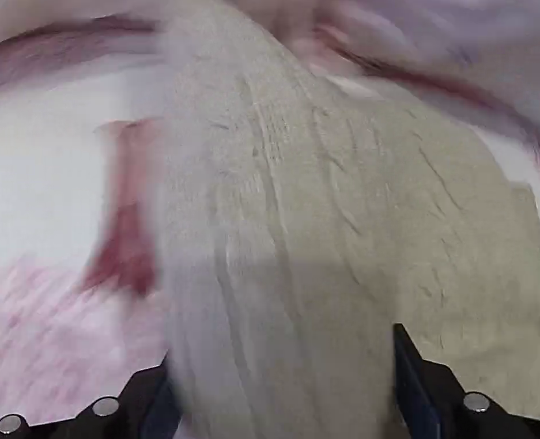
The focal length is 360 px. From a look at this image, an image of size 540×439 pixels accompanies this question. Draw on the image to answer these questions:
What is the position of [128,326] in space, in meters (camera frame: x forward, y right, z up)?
(0.141, -0.062, -0.045)

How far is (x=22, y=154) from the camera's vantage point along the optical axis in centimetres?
15.2

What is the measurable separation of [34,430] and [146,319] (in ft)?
0.265

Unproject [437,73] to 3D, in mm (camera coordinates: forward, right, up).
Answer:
(233, 124, 113)

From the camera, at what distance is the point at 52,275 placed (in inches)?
5.45

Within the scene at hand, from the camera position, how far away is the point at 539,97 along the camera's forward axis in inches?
9.68

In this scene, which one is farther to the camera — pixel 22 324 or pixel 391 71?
pixel 391 71

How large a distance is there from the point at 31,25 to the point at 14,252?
0.140 metres

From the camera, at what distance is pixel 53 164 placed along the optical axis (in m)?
0.155

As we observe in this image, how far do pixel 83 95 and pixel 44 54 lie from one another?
0.049 meters

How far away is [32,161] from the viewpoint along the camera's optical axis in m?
0.152

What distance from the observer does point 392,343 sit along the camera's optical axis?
10.8cm

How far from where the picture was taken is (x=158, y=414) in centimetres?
8.0

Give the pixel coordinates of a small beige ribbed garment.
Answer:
[327,238]

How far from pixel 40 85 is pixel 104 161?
0.073 meters

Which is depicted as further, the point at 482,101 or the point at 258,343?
the point at 482,101

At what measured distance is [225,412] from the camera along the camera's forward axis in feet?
0.308

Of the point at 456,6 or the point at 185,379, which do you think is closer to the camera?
the point at 185,379
